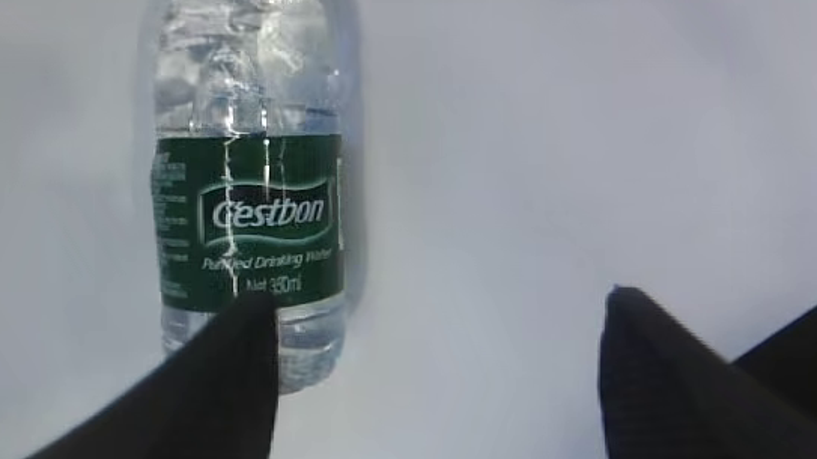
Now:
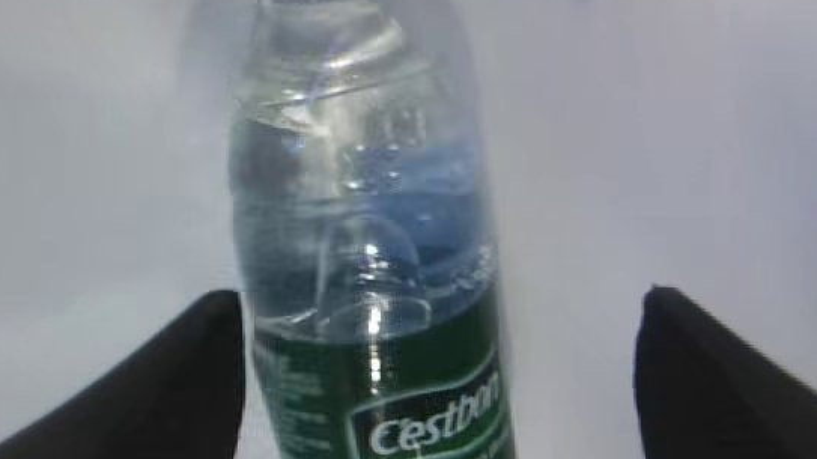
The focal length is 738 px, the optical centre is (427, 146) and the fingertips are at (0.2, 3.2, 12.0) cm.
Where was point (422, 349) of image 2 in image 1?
[260, 150]
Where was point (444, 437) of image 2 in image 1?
[267, 224]
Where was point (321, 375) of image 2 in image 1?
[187, 164]
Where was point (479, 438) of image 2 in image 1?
[298, 240]
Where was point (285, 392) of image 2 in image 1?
[163, 181]
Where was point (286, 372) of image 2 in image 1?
[166, 164]
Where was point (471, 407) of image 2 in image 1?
[294, 210]
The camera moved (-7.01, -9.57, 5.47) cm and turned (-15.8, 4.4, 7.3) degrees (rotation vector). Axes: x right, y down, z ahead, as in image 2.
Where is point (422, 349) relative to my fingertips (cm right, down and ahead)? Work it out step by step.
Match in image 1: (260, 150)
Lens distortion: small
With the camera's turn undone = (260, 150) rotated by (15.8, -4.4, -7.3) degrees = (181, -34)
Disparity in y = -34 - 349 = -383 px
Pixels from centre = -34 - 146 = -180 px
Depth = (focal length * move down - pixels from centre * move ahead) / disparity = (738 * (-9.57) - (-180) * 5.47) / (-383) = (-7062.66 - (-984.6)) / (-383) = -6078.06 / (-383) = 15.9 cm
Right of the camera = (x - centre x) * depth / focal length = (422 - 427) * 15.9 / 738 = -0.1 cm
Down from the camera = (y - centre y) * depth / focal length = (349 - 146) * 15.9 / 738 = 4.4 cm
Offset = (right, down, depth) - fingertips = (-0.1, 4.4, 15.9) - (0.2, 3.2, 12.0) = (-0.3, 1.2, 3.9) cm
Would closing now pinch that exact spot? no
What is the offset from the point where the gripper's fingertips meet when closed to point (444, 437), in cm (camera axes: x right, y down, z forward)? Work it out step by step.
Match in image 1: (267, 224)
Lens distortion: small
With the camera's turn undone = (267, 224) rotated by (15.8, -4.4, -7.3) degrees = (204, 43)
Disparity in y = 43 - 437 = -394 px
Pixels from centre = 43 - 146 = -103 px
Depth = (focal length * move down - pixels from centre * move ahead) / disparity = (738 * (-9.57) - (-103) * 5.47) / (-394) = (-7062.66 - (-563.41)) / (-394) = -6499.25 / (-394) = 16.5 cm
Right of the camera = (x - centre x) * depth / focal length = (444 - 427) * 16.5 / 738 = 0.4 cm
Down from the camera = (y - centre y) * depth / focal length = (437 - 146) * 16.5 / 738 = 6.5 cm
Offset = (right, down, depth) - fingertips = (0.4, 6.5, 16.5) - (0.2, 3.2, 12.0) = (0.2, 3.3, 4.5) cm
Would closing now pinch that exact spot? no
